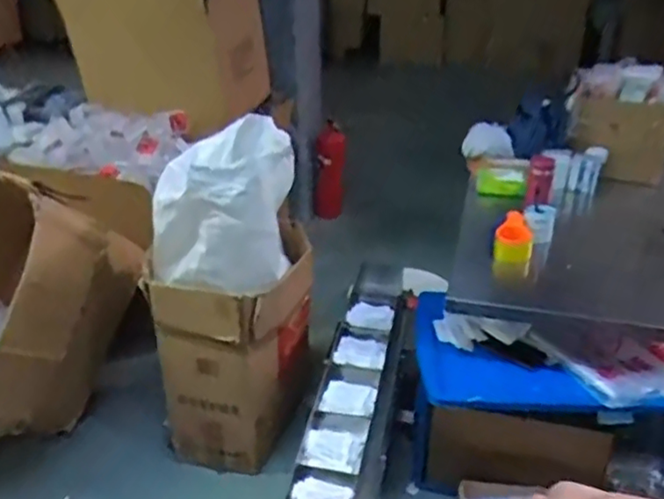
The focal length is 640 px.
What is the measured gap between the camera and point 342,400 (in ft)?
4.726

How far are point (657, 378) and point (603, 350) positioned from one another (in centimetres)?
13.1

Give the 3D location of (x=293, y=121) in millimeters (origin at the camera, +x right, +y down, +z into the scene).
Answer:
(-163, -545, 2729)

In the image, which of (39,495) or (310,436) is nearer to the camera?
(310,436)

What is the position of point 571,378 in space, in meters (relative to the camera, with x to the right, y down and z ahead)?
(0.525, 0.282, 1.404)

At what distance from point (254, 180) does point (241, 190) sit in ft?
0.115

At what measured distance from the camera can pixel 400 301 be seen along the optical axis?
5.687 ft

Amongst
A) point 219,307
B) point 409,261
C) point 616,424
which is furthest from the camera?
point 409,261

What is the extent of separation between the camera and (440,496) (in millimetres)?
1659

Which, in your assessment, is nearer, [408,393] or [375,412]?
[375,412]

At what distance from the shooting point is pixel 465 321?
5.046ft

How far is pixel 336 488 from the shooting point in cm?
124.5

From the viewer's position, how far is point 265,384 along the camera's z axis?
1.611 meters

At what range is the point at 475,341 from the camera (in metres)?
1.539

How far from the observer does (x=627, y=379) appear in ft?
4.449

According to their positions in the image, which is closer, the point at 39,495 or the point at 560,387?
the point at 560,387

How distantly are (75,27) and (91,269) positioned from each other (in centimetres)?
119.8

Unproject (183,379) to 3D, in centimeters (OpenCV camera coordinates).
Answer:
(-37.2, 32.6, 159.9)

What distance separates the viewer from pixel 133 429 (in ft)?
5.649

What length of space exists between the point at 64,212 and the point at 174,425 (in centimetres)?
60.9

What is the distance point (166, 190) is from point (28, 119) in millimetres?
1170

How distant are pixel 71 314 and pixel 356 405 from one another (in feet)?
2.389

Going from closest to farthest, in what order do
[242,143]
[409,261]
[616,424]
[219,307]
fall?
[616,424]
[219,307]
[242,143]
[409,261]
